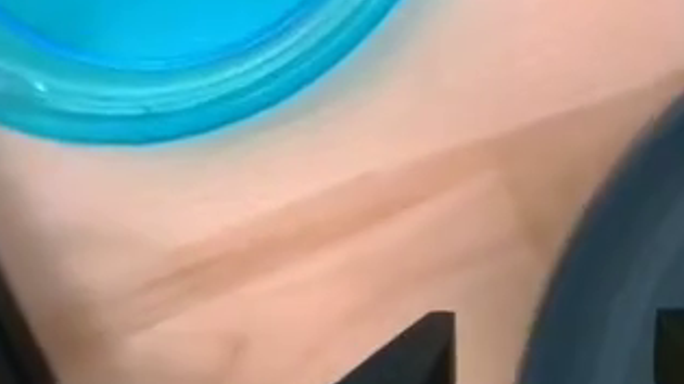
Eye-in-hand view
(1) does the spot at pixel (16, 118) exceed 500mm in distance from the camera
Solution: No
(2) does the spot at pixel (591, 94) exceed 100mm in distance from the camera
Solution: Yes
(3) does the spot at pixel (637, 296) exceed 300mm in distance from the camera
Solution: No
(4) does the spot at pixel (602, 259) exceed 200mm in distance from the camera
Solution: No
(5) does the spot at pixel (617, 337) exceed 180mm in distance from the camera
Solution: No
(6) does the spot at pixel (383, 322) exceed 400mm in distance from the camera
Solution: No
